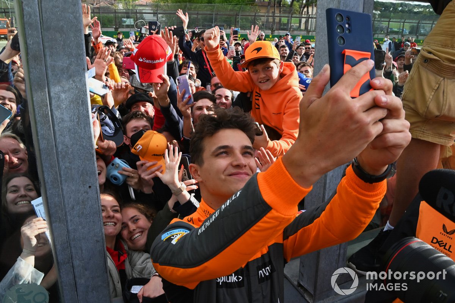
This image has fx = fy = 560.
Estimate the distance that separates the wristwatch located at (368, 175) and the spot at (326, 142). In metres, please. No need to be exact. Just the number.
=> 0.27
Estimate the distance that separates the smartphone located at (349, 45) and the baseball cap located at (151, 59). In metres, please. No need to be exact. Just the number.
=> 1.84
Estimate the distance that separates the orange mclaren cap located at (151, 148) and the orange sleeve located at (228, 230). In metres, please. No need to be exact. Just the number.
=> 1.28
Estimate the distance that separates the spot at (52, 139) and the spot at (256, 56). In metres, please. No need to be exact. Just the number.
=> 1.20
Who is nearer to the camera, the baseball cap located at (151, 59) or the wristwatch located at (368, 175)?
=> wristwatch
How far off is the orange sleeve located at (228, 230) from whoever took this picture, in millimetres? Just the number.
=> 971
